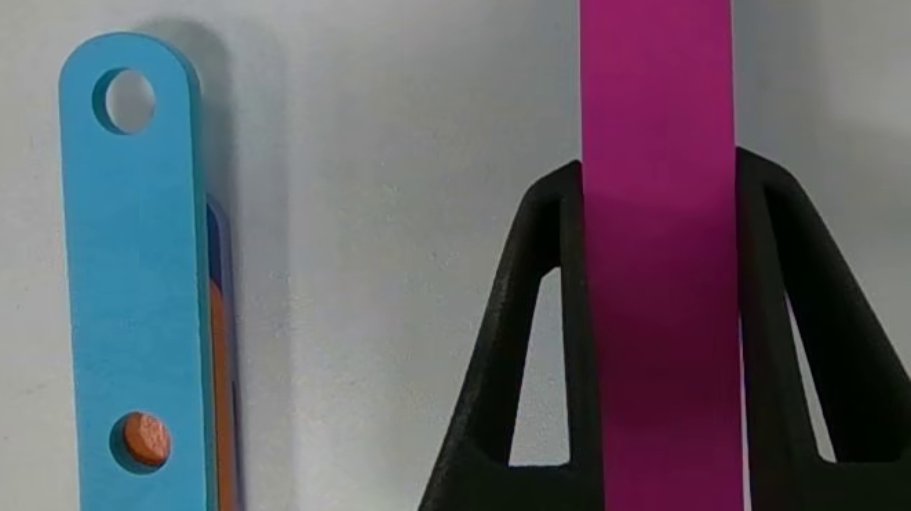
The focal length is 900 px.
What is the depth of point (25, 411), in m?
0.144
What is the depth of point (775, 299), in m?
0.103
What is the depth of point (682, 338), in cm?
11.9
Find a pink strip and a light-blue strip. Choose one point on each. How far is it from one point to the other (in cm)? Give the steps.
Pink strip: at (655, 66), depth ≈ 11.8 cm
Light-blue strip: at (137, 368), depth ≈ 13.1 cm
Gap in the image plane ≈ 8.5 cm
Depth gap = 13.1 - 11.8 = 1.3 cm
Distance = √(gap in the image plane² + depth gap²) = √(8.5² + 1.3²) = 8.6 cm
